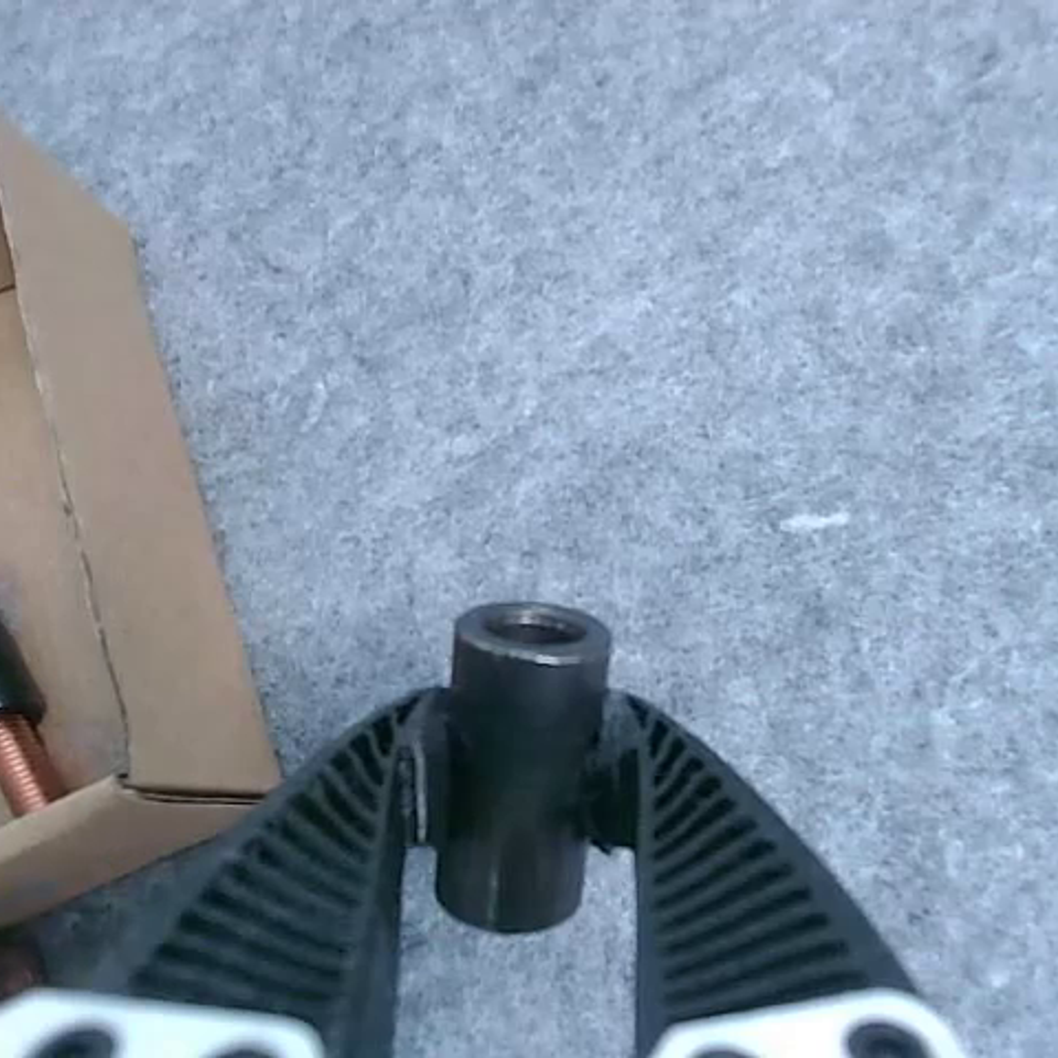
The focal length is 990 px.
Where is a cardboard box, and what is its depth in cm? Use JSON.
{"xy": [9, 417], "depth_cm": 23.5}
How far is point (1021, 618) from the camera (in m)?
0.180
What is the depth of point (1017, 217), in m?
0.200
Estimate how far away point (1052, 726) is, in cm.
17.4
